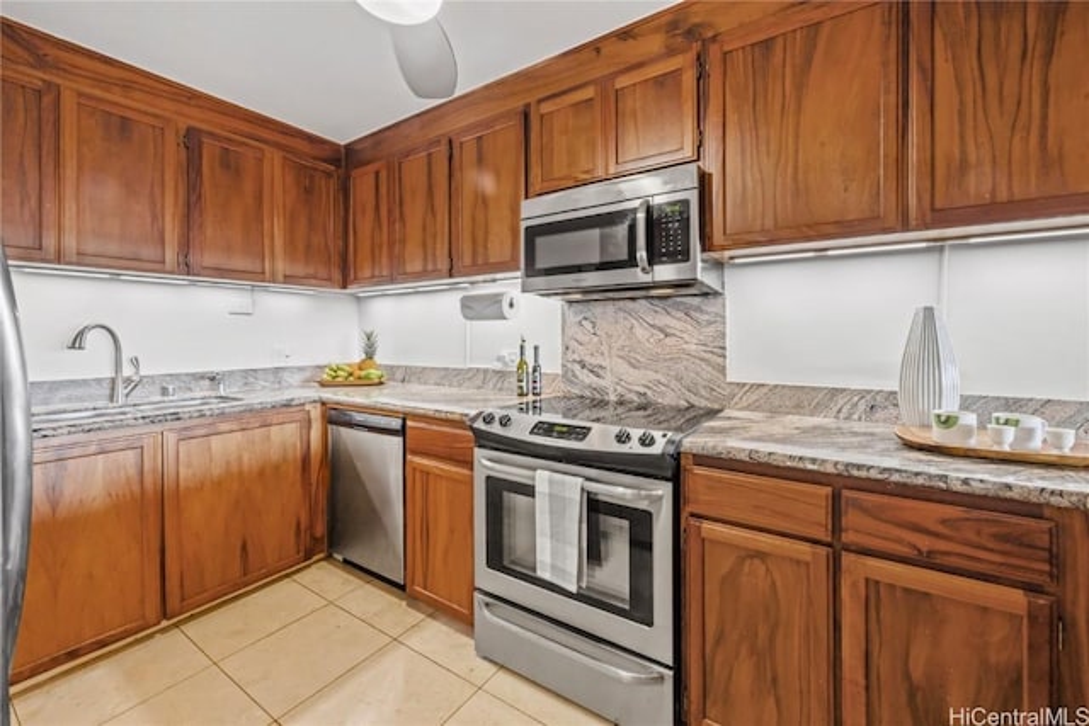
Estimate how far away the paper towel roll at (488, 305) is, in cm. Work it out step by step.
Endpoints: (459, 308), (518, 305)
Physical span ~ 30.2 cm
Apparent span = sqrt((518 - 459)**2 + (308 - 305)**2) = 59 px
Focal length ~ 500 px
Distance = focal length * physical span / apparent span = 500 * 30.2 / 59 = 255.9 cm
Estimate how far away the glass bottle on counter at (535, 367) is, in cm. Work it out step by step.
Endpoints: (536, 344), (536, 397)
Physical span ~ 26.8 cm
Apparent span = 397 - 344 = 53 px
Distance = focal length * physical span / apparent span = 500 * 26.8 / 53 = 252.8 cm
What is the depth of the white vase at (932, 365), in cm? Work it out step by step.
Endpoints: (929, 305), (929, 426)
Physical span ~ 36.9 cm
Apparent span = 426 - 305 = 121 px
Distance = focal length * physical span / apparent span = 500 * 36.9 / 121 = 152.5 cm
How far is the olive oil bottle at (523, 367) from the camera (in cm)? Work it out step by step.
Endpoints: (522, 337), (522, 397)
Physical span ~ 30.4 cm
Apparent span = 397 - 337 = 60 px
Distance = focal length * physical span / apparent span = 500 * 30.4 / 60 = 253.3 cm
